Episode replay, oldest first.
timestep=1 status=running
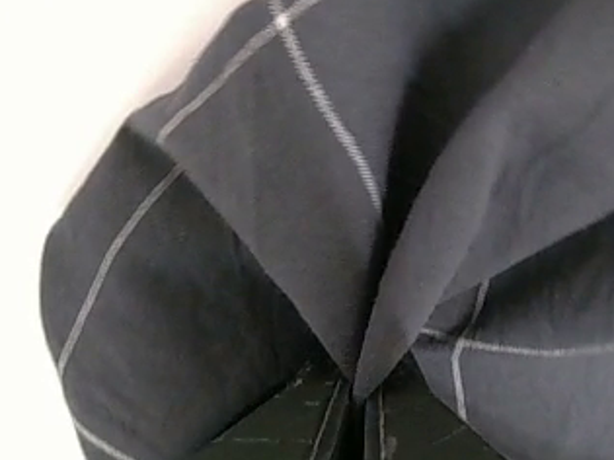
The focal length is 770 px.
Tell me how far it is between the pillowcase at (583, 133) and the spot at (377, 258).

4.8 cm

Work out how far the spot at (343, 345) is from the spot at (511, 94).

5.6 cm

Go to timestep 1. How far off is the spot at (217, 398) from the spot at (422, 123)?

6.3 cm

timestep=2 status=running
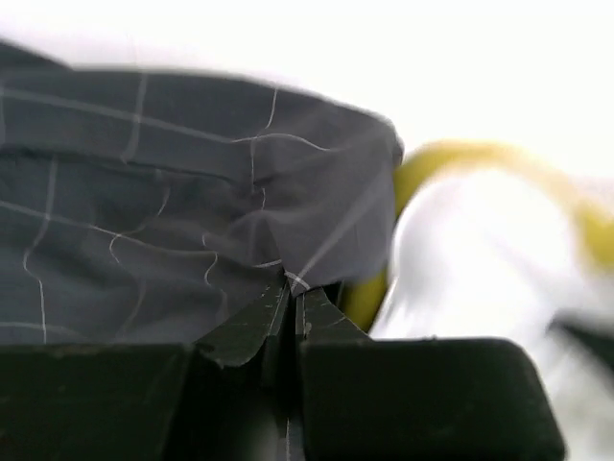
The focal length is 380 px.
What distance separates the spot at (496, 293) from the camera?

18.5 cm

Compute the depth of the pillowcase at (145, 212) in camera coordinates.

22.6 cm

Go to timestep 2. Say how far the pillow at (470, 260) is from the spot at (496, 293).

2.3 cm

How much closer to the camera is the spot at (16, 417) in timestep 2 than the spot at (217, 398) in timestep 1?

11.2 cm

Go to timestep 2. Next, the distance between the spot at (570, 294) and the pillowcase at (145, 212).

24.1 cm

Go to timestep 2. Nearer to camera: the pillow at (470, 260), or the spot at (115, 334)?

the pillow at (470, 260)

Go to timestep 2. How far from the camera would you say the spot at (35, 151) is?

22.3 cm

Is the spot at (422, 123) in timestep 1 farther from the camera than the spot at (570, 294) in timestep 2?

no

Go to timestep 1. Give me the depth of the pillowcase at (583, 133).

14.3 cm

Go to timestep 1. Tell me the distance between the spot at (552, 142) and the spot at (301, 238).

5.2 cm

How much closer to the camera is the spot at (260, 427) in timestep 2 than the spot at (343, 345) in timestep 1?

6.2 cm

